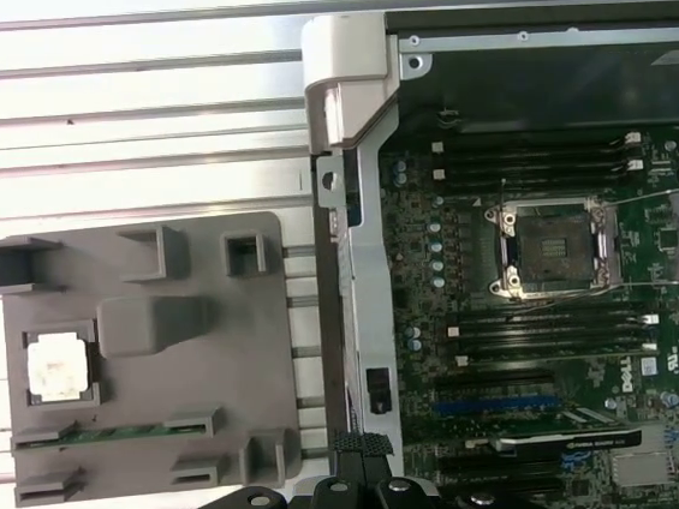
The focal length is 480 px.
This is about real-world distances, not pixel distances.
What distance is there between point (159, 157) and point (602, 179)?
34.8 cm

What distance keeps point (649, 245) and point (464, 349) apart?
0.168m

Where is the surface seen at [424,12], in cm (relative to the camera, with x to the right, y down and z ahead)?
(3.8, -10.9, 21.8)

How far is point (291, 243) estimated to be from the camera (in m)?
0.378

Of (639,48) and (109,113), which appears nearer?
(639,48)

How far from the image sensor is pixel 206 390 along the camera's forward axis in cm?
36.1

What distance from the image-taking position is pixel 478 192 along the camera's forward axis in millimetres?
368

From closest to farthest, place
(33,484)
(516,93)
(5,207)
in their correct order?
(516,93) → (33,484) → (5,207)

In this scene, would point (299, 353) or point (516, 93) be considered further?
point (299, 353)

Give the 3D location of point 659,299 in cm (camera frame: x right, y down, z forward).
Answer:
(24.7, 3.5, 36.8)

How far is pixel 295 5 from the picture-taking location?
1.291 ft

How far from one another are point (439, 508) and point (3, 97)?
0.442 m

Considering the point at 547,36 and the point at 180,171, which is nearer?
the point at 547,36

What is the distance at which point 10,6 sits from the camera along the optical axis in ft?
1.264

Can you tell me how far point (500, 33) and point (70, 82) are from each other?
33.4 centimetres

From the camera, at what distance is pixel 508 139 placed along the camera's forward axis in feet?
1.220

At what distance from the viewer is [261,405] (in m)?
0.362

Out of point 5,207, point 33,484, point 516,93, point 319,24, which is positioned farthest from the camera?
point 5,207

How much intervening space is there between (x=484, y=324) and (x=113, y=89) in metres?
0.347

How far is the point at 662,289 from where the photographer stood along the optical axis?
369 mm

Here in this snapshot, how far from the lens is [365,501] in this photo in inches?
4.52

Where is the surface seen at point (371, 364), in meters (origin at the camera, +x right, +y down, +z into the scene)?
(0.014, 0.048, 0.206)

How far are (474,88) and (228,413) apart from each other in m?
0.285
